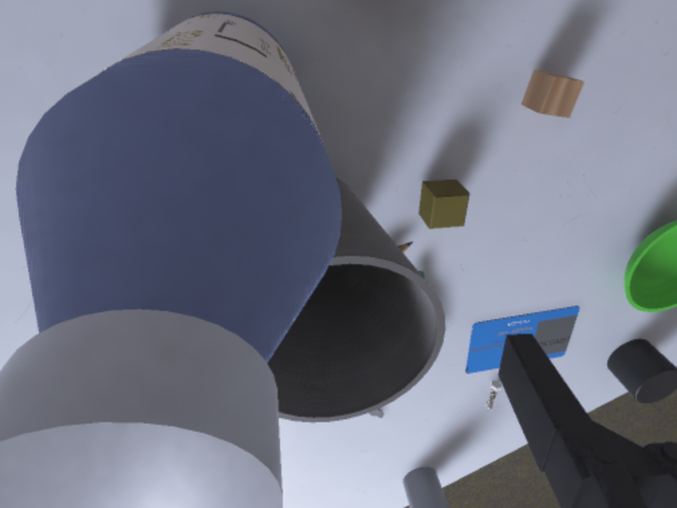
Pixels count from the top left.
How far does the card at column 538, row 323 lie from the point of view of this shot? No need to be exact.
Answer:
About 32 cm
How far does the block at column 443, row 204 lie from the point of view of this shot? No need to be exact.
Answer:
About 22 cm
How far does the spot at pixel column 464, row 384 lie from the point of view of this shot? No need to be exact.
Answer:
About 35 cm
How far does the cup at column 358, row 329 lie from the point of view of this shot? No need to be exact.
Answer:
About 21 cm
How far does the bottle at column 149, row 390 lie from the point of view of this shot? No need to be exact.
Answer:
About 4 cm
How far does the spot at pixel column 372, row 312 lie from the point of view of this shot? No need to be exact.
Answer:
About 21 cm
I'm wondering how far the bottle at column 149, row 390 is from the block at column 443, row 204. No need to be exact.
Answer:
About 21 cm
